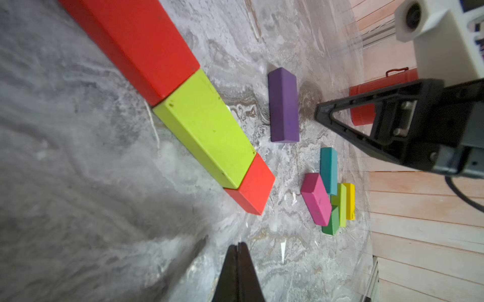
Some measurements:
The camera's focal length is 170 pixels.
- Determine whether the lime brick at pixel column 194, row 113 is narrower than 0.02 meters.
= No
